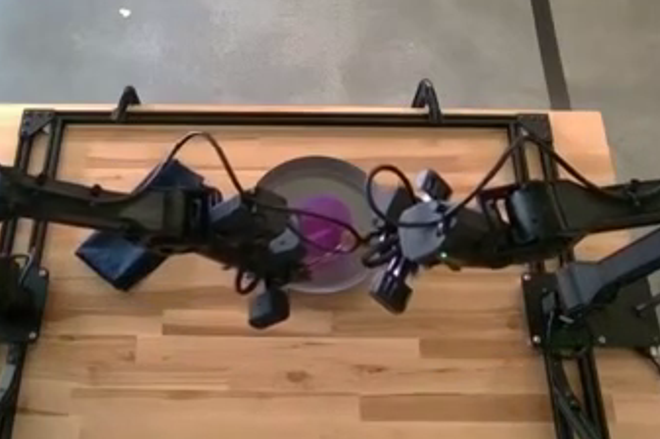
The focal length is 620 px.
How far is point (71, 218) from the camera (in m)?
0.702
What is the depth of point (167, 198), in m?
0.753
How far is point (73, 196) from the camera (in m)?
0.703
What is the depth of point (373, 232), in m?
0.817
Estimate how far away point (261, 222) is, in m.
0.735
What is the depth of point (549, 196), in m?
0.626
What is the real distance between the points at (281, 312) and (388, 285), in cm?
15.7
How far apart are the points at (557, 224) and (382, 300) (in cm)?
20.9
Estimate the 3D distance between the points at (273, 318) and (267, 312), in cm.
1.2
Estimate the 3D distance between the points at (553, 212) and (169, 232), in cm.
41.7
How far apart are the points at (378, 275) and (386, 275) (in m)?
0.010
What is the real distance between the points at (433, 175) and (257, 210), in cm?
22.6
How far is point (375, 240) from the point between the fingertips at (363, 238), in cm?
3.5
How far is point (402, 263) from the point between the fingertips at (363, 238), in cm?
9.4
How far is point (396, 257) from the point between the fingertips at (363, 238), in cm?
9.4
